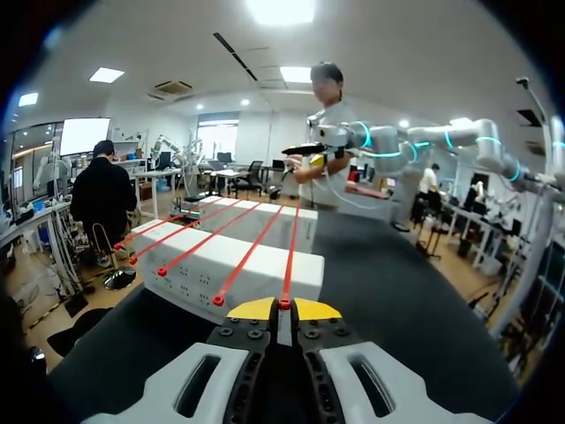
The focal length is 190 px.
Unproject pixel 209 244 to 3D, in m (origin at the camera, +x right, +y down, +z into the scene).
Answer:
(-0.095, 0.032, 0.217)

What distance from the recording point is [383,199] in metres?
1.700

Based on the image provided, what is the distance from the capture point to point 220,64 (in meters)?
2.168

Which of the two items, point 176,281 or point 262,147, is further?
point 262,147

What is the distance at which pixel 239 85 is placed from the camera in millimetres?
3131

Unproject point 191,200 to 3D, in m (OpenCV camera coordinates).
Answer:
(-1.429, -0.271, 2.538)

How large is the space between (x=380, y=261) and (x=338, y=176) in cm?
68.0

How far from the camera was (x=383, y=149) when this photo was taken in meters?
0.518

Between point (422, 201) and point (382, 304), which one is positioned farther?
point (422, 201)

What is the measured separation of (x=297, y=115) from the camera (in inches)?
184.79

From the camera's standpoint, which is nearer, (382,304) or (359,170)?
(382,304)

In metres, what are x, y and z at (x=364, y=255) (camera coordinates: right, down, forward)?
(0.213, 0.104, 0.479)

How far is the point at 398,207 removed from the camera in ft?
5.750

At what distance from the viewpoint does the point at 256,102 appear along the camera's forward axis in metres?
4.061

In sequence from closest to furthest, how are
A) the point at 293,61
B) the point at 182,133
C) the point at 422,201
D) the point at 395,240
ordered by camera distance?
1. the point at 395,240
2. the point at 293,61
3. the point at 422,201
4. the point at 182,133

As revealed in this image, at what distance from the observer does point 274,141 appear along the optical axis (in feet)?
16.419

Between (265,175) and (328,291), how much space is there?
5.073 metres

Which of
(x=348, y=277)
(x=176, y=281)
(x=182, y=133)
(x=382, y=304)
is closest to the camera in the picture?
(x=176, y=281)

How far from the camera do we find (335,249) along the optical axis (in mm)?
502

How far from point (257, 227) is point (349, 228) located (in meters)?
0.419

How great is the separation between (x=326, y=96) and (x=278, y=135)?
172.48 inches

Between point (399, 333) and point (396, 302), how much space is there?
0.084m

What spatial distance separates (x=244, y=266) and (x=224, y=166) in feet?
9.549
